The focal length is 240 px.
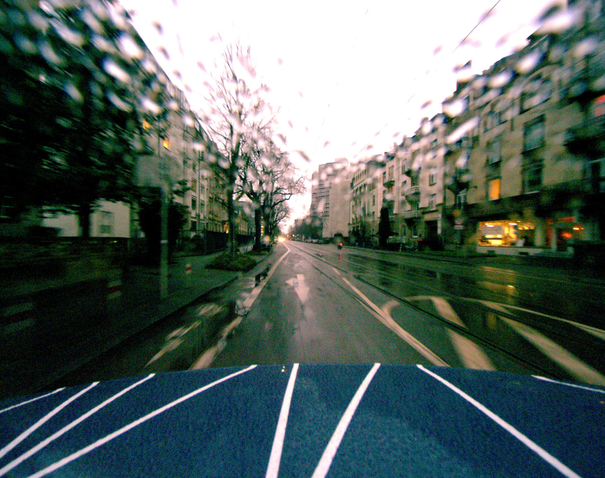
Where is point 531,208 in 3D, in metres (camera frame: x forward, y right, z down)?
(19.64, 18.18, -2.43)

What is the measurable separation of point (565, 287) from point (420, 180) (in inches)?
1122

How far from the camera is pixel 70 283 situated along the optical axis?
22.1 feet

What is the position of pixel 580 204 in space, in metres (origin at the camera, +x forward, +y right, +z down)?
(16.31, 18.24, -2.25)

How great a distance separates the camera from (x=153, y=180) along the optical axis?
5700 mm

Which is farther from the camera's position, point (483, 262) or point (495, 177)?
point (495, 177)

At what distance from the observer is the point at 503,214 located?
68.8 ft

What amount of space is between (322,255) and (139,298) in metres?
17.2

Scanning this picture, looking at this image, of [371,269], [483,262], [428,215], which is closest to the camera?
[371,269]

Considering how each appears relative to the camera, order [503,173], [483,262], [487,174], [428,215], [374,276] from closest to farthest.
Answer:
1. [374,276]
2. [483,262]
3. [503,173]
4. [487,174]
5. [428,215]

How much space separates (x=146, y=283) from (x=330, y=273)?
737 centimetres

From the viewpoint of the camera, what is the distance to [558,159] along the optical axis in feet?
58.7

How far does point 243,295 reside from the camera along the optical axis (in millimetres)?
7226

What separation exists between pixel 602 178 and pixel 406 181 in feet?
78.9

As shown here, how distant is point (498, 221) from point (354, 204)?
145 feet

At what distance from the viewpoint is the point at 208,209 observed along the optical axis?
40147mm

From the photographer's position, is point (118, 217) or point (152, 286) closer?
point (152, 286)

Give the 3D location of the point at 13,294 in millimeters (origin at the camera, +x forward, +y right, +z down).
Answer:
(5260, -6568, 1253)

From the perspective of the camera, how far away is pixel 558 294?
299 inches

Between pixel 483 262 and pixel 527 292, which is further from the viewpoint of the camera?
pixel 483 262

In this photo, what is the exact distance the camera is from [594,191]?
15491 millimetres

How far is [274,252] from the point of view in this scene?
28.1 metres

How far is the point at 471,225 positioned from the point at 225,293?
1069 inches
